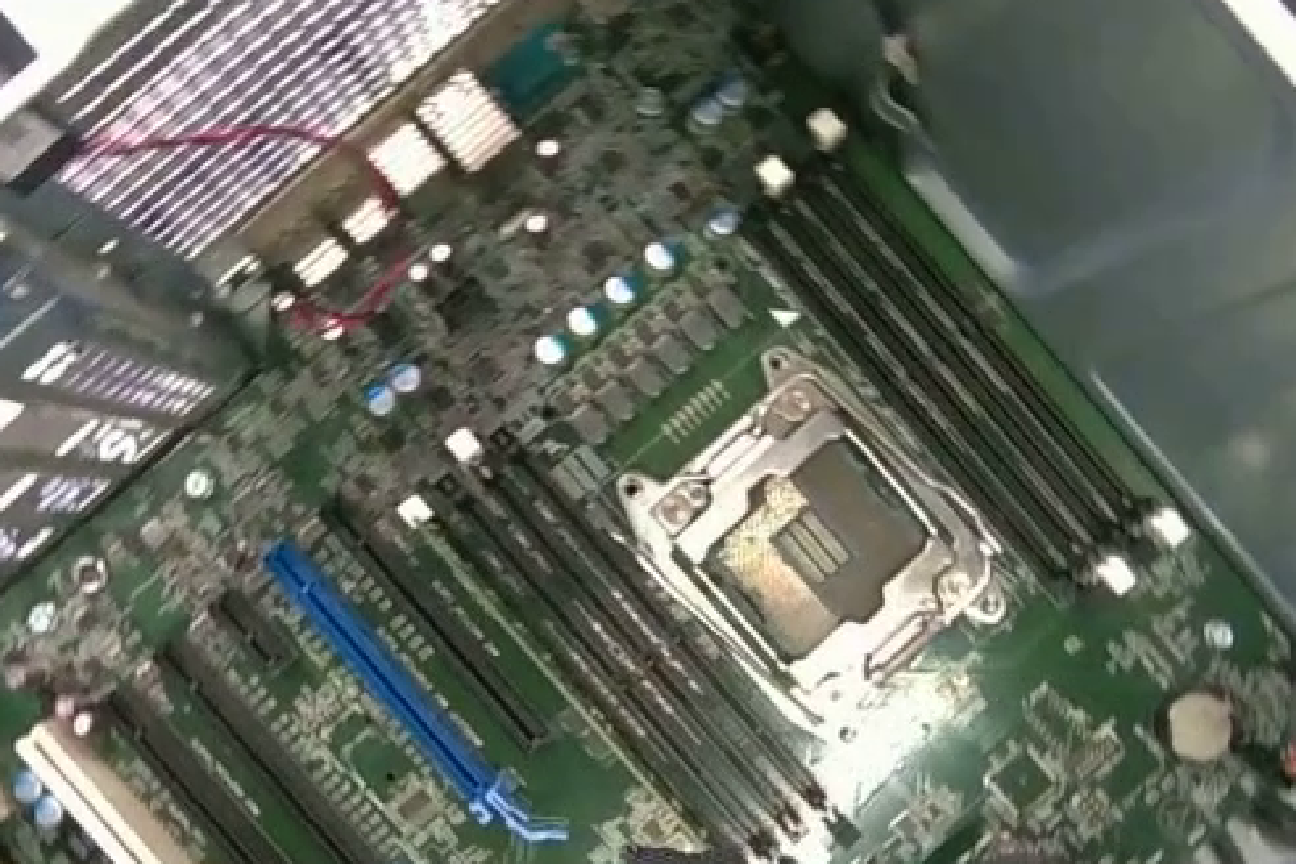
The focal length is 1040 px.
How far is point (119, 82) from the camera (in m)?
0.189
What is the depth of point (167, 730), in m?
0.297
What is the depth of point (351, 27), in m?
0.229
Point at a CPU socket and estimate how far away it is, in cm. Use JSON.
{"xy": [804, 533], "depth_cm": 30.5}
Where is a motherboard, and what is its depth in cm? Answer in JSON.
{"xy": [675, 514], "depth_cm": 29.9}
